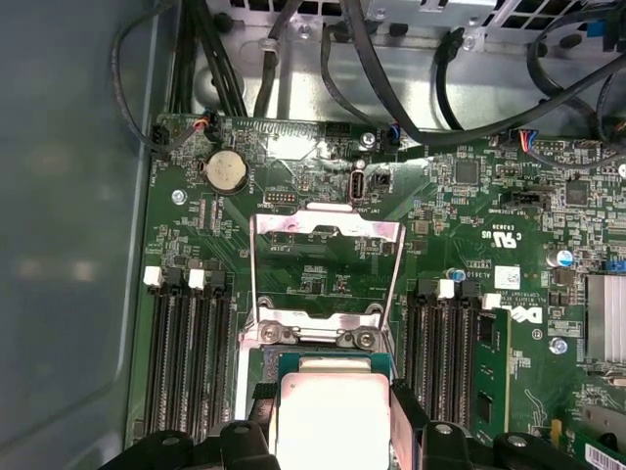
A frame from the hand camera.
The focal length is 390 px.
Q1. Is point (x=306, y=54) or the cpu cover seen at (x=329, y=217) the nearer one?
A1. The cpu cover seen at (x=329, y=217) is closer.

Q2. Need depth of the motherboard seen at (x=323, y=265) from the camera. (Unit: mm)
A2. It's 195 mm away.

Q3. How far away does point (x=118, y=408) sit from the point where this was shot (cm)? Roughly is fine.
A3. Around 18 cm.

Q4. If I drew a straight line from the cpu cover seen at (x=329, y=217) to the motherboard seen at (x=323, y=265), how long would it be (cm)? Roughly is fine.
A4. Estimated: 5 cm.

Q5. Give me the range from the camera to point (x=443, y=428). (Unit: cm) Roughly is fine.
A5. Around 11 cm.

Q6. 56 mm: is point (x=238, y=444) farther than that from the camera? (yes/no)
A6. yes

